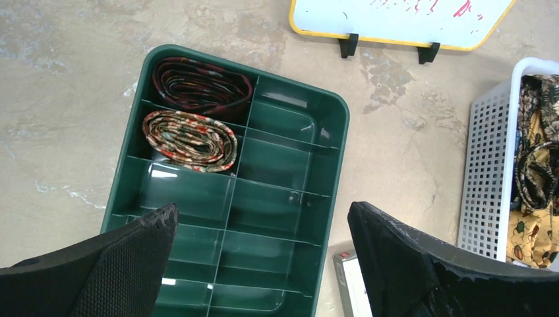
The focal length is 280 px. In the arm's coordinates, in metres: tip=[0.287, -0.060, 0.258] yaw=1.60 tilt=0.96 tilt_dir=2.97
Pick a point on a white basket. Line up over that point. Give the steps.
White basket: pixel (490, 150)
Where the gripper would land: (228, 196)
Offset right in the picture ≈ 0.390 m
Offset up in the picture ≈ 0.070 m
Picture right, in the arm's axes = (cos(yaw), sin(yaw)) = (cos(1.60), sin(1.60)) = (-0.029, 1.000)
Picture up, in the arm's axes = (-sin(yaw), cos(yaw)) = (-1.000, -0.029)
Move = offset right × picture right + offset up × picture up = 0.390 × (-0.029, 1.000) + 0.070 × (-1.000, -0.029) = (-0.081, 0.388) m
Goal = tip + move = (0.287, -0.060) + (-0.081, 0.388) = (0.206, 0.328) m
Length of the move = √((-0.081)² + 0.388²) = 0.396 m
Lined up before moving (within 0.02 m)? 0.396 ≥ 0.02, so no
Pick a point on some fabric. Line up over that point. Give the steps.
Fabric: pixel (191, 138)
Where the gripper would land: (228, 196)
Offset right in the picture ≈ -0.047 m
Offset up in the picture ≈ 0.066 m
Picture right, in the arm's axes = (cos(yaw), sin(yaw)) = (cos(1.60), sin(1.60)) = (-0.029, 1.000)
Picture up, in the arm's axes = (-sin(yaw), cos(yaw)) = (-1.000, -0.029)
Move = offset right × picture right + offset up × picture up = -0.047 × (-0.029, 1.000) + 0.066 × (-1.000, -0.029) = (-0.065, -0.049) m
Goal = tip + move = (0.287, -0.060) + (-0.065, -0.049) = (0.222, -0.109) m
Length of the move = √((-0.065)² + (-0.049)²) = 0.081 m
Lined up before moving (within 0.02 m)? 0.081 ≥ 0.02, so no
